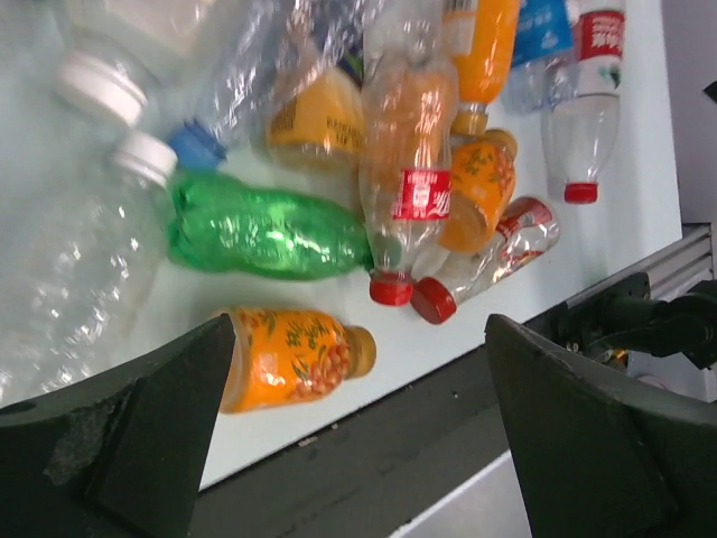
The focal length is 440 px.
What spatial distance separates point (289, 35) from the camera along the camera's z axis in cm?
24.9

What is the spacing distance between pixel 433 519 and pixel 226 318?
0.36 meters

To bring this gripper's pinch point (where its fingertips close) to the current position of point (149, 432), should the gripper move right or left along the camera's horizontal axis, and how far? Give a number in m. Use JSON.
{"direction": "left", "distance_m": 0.043}

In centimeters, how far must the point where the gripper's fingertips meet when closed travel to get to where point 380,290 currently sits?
15.4

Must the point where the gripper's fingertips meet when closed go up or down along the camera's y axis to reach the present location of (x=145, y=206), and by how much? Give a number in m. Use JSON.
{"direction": "up", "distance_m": 0.054}

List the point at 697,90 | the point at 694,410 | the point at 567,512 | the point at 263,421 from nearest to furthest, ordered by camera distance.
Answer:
1. the point at 694,410
2. the point at 567,512
3. the point at 263,421
4. the point at 697,90

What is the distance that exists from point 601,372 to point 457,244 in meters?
0.27

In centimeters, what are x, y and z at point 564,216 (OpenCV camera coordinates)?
(23.0, -6.3, 49.6)

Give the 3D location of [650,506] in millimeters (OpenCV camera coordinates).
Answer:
(44, 36, 67)

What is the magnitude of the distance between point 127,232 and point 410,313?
9.32 inches

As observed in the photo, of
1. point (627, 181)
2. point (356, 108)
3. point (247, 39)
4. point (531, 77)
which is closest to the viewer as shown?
point (247, 39)

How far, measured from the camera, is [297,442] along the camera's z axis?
337 mm

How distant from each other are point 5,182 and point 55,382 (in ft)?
0.37

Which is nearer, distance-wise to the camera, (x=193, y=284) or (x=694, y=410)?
(x=694, y=410)

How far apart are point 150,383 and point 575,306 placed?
505 mm

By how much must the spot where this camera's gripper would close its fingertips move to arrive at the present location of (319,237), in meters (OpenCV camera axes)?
(-0.026, -0.041, 0.136)

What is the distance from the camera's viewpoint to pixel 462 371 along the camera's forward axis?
42.1 cm

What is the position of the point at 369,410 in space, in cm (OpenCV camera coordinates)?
(0.6, 11.6, 36.8)

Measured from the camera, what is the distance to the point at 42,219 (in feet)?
0.80

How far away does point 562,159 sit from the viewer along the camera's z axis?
457 mm

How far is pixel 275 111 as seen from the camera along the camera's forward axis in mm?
266

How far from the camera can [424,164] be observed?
26.1cm

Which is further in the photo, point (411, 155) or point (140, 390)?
point (411, 155)

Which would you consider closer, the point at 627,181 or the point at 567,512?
the point at 567,512

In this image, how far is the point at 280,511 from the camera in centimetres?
32.9

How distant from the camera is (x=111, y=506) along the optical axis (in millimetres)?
79
